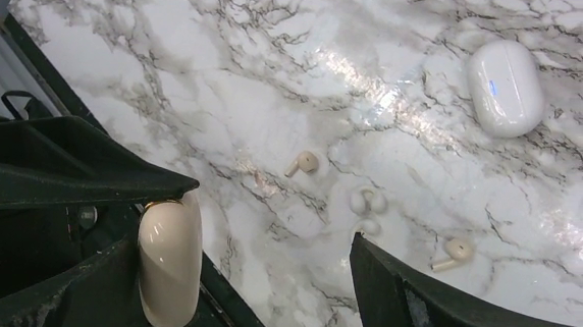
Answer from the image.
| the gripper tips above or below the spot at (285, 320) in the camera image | above |
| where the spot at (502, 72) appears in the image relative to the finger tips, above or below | above |
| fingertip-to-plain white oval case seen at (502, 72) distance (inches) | 8.9 |
